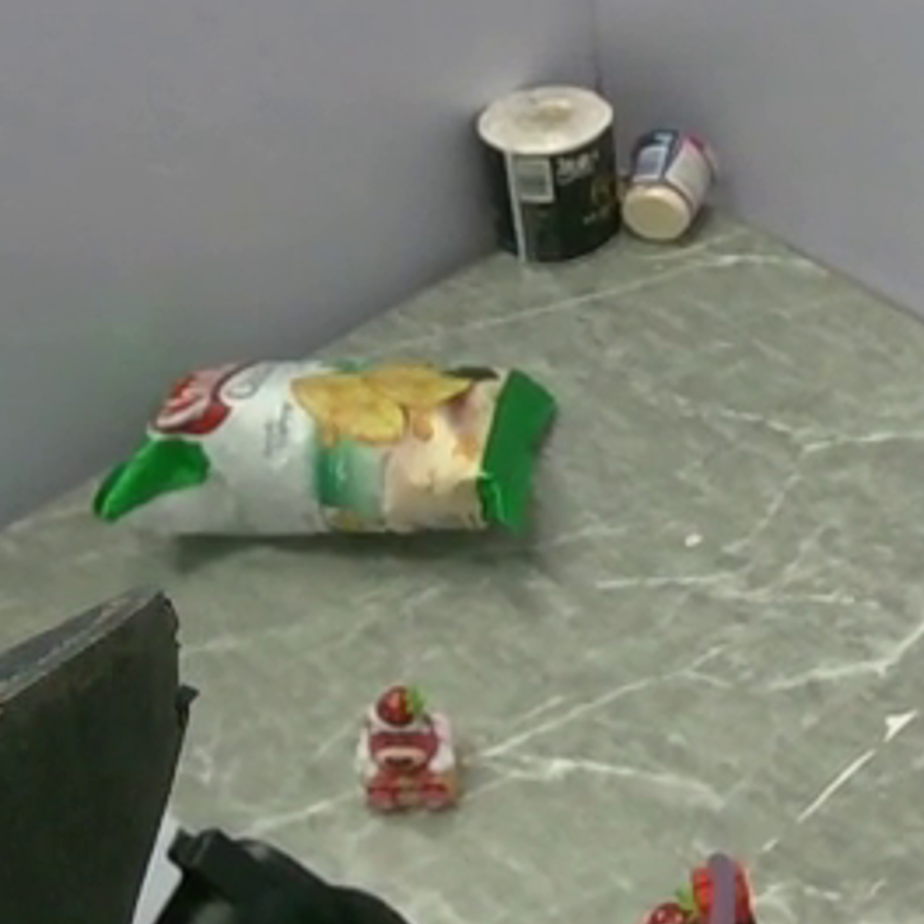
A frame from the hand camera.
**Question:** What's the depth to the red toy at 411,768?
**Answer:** around 716mm

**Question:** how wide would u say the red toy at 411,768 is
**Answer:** around 47mm

